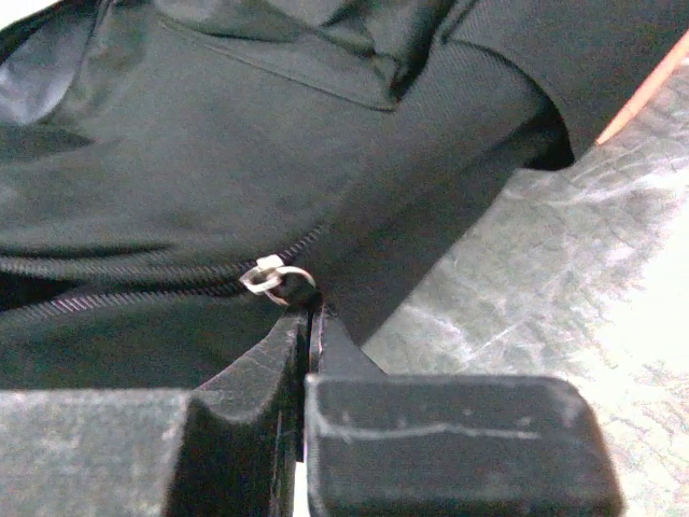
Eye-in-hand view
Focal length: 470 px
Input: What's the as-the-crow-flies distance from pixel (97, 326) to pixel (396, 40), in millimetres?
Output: about 176 mm
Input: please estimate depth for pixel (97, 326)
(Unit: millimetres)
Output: about 143 mm
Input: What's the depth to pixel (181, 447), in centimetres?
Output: about 3.3 cm
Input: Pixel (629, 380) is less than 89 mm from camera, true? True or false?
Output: false
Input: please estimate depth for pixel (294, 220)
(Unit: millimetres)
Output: about 215 mm
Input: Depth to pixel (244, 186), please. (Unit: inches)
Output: about 9.2 in
